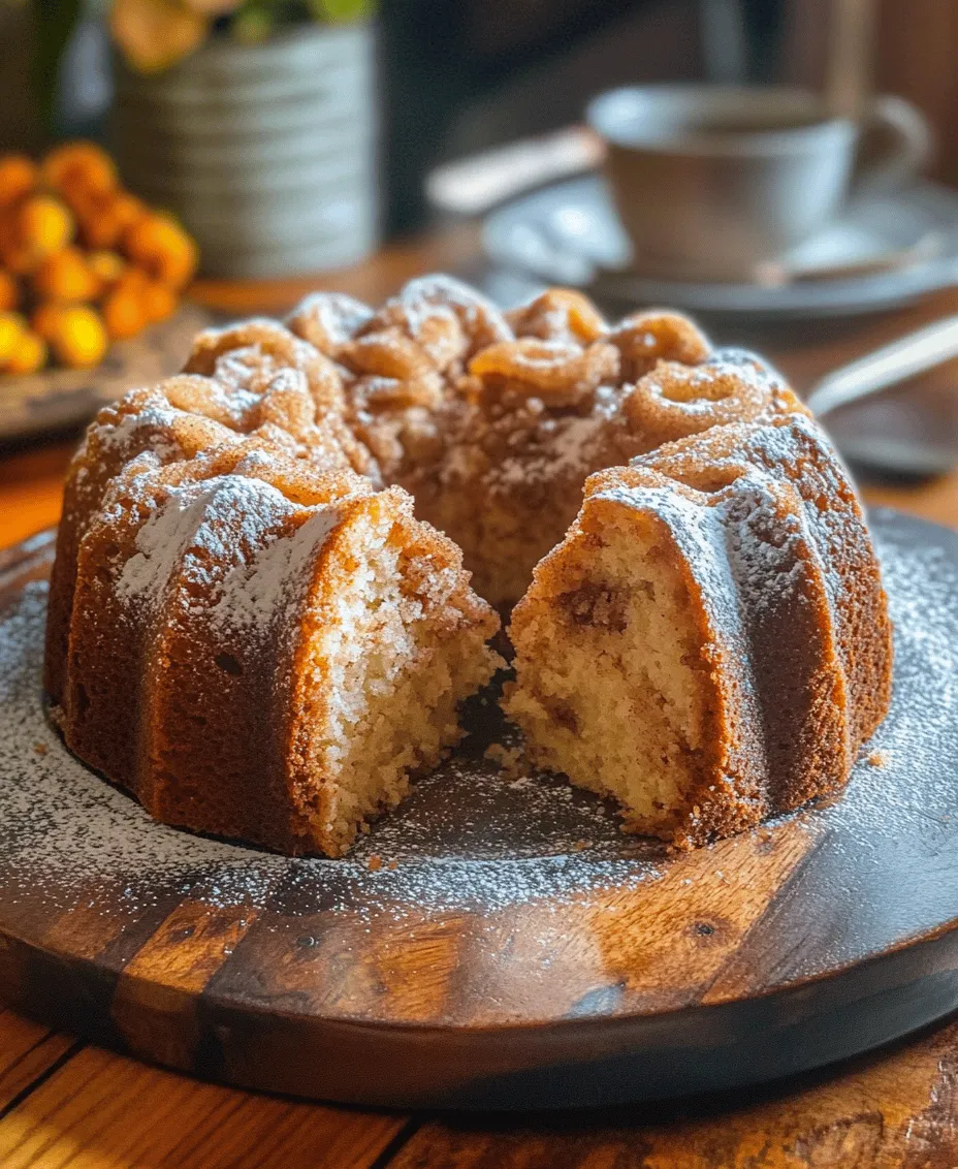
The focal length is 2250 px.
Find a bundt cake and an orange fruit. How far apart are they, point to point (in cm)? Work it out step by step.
Bundt cake: at (373, 609), depth ~ 57.1 cm
Orange fruit: at (162, 249), depth ~ 85.5 cm
Difference in the image plane ~ 16.3 cm
Depth difference = 85.5 - 57.1 = 28.4 cm
Distance = sqrt(difference in the image plane**2 + depth difference**2) = sqrt(16.3**2 + 28.4**2) = 32.7 cm
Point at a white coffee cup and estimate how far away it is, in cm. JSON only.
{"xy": [742, 168], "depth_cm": 87.6}
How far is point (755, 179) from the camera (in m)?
0.88
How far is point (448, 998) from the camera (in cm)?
50.4
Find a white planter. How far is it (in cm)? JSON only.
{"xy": [259, 149], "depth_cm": 94.6}
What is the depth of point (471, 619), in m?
0.59
